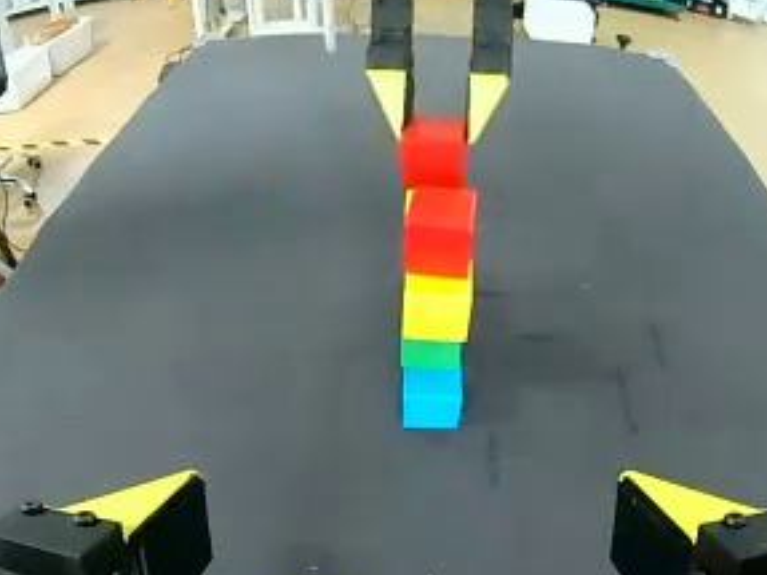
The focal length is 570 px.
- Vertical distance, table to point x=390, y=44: 7 in
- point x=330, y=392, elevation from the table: 0 in
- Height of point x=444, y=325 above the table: 3 in
